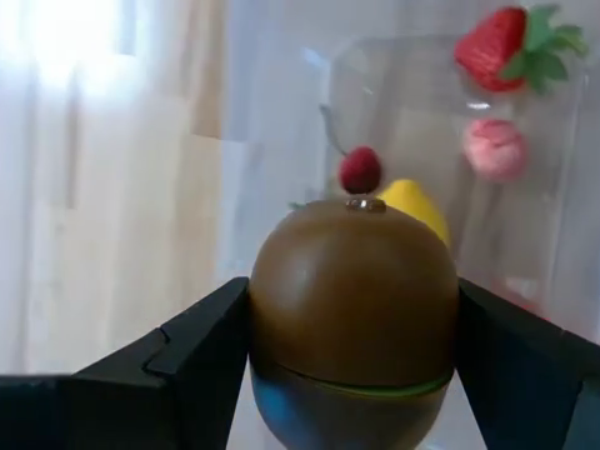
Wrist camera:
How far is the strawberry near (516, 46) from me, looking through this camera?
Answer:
0.156 m.
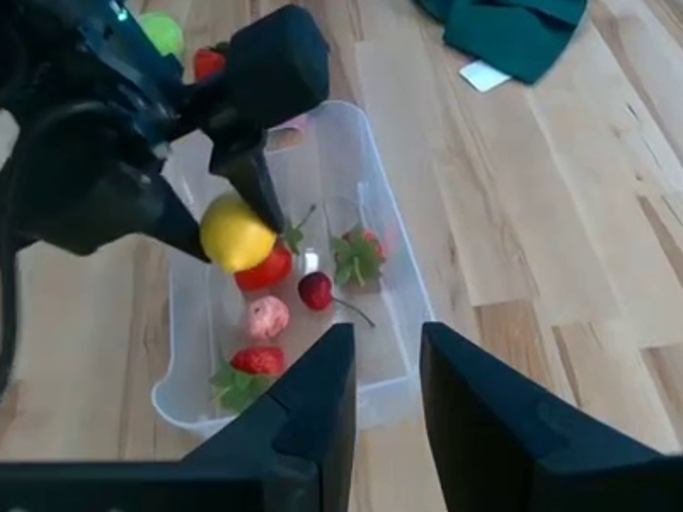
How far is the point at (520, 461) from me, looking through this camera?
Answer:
0.062 m.
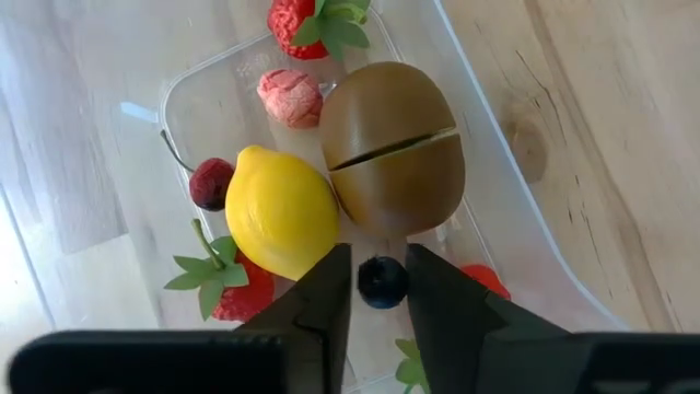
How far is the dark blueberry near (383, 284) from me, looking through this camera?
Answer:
0.096 m.
